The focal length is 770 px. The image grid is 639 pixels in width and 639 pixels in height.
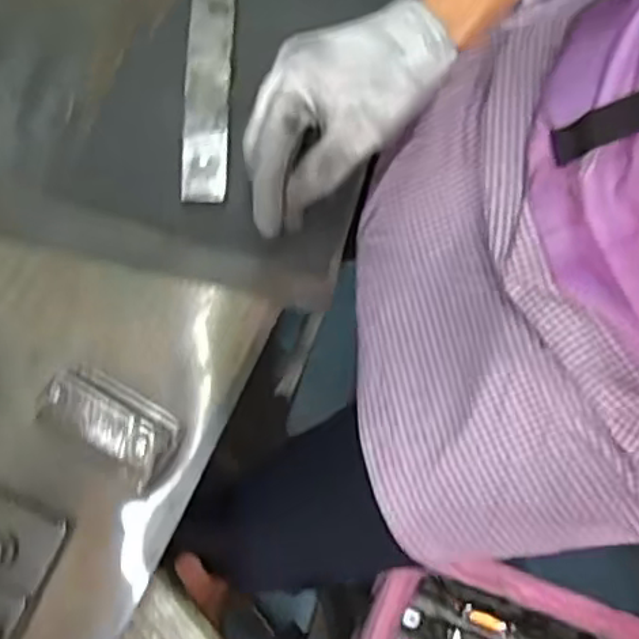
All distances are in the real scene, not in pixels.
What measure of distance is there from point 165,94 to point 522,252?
261 mm

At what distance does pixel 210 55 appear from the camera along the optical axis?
0.446m

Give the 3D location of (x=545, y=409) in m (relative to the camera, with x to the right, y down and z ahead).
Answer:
(0.150, 0.059, 0.526)

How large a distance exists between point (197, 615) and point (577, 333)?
0.508 m

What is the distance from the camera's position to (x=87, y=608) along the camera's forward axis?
16.75 inches

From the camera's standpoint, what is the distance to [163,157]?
472 millimetres

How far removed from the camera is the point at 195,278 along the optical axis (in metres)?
0.461

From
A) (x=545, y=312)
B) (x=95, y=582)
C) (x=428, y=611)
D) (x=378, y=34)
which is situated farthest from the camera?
(x=428, y=611)

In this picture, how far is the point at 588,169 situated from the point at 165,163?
0.255 meters

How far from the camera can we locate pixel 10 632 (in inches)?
15.17

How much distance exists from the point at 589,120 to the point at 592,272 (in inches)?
4.35

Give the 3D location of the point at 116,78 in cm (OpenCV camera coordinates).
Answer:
(-13.0, -15.5, 47.8)

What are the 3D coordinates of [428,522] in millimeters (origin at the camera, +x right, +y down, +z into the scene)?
(76, 143, 556)

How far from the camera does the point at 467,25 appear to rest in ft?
1.261

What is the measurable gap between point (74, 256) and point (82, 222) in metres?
0.022

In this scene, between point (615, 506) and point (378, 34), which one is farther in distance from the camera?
point (615, 506)

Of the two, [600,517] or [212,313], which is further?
[600,517]

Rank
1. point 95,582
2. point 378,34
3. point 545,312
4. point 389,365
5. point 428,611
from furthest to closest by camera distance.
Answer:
point 428,611, point 389,365, point 545,312, point 95,582, point 378,34

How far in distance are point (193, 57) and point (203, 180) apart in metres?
0.074

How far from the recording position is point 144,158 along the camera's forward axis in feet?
1.553

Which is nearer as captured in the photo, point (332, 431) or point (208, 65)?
point (208, 65)

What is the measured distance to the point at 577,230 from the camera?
0.510 m

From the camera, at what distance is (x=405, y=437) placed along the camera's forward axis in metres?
0.565
